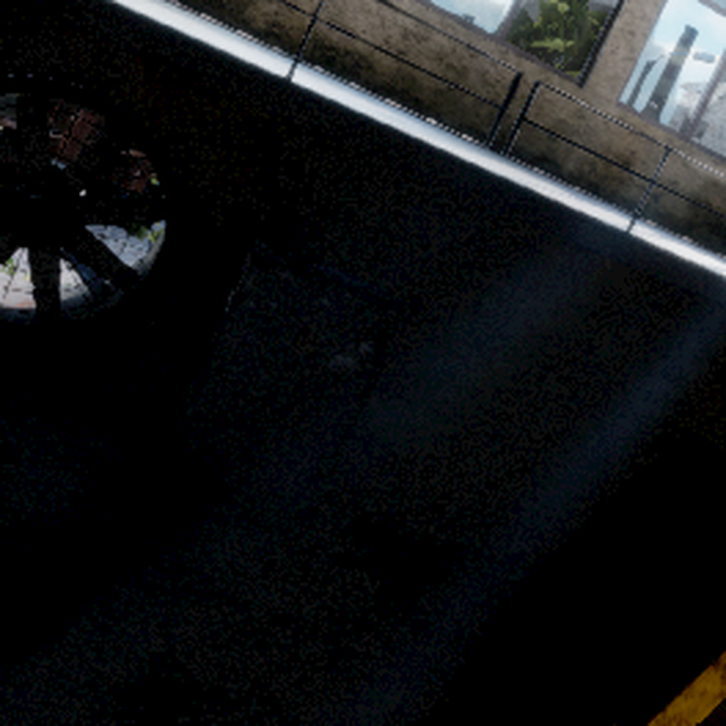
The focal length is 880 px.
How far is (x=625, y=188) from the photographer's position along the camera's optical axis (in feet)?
27.7

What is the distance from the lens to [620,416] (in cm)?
952

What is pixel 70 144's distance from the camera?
15573 mm

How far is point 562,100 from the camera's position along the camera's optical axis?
8009 millimetres

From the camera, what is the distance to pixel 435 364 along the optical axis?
352 inches

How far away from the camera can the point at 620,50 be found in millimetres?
7884

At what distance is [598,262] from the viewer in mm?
8739

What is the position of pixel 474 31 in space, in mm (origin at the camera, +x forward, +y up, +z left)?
(7723, 3037, -1027)

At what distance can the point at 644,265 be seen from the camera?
6.19m

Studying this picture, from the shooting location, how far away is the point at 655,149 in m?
8.33
